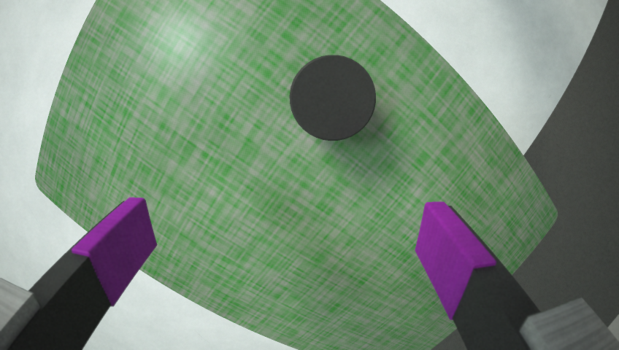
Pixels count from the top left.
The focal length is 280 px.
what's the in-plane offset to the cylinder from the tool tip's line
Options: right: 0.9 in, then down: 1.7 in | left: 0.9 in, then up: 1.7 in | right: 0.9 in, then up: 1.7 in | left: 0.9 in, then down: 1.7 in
right: 0.9 in, then up: 1.7 in
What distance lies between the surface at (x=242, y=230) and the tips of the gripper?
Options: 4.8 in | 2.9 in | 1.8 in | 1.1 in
4.8 in
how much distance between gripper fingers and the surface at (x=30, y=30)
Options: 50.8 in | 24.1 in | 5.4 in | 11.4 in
11.4 in
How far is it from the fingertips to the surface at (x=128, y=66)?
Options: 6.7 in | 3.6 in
6.7 in
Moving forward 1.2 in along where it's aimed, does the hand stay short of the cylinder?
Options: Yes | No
Yes
